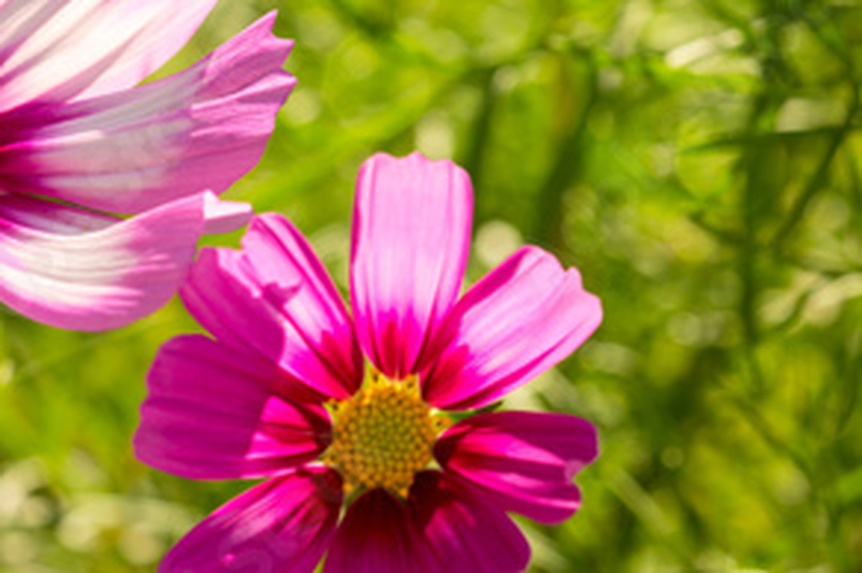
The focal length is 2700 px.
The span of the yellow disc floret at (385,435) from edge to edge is 1 cm.
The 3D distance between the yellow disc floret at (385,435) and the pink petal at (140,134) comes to 4 cm.
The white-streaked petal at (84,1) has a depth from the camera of 26 cm.
